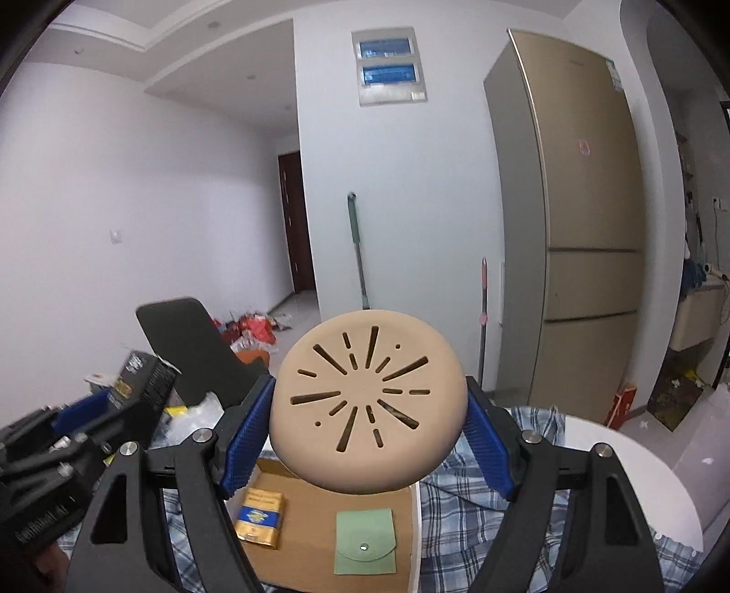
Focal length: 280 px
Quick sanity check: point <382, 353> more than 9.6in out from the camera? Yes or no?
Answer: No.
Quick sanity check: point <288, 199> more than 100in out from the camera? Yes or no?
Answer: Yes.
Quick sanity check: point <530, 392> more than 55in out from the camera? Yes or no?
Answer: No.
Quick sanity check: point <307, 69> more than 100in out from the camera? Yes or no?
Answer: No.
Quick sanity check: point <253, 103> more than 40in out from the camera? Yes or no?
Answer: Yes.
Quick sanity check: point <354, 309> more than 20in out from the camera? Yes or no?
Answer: Yes.
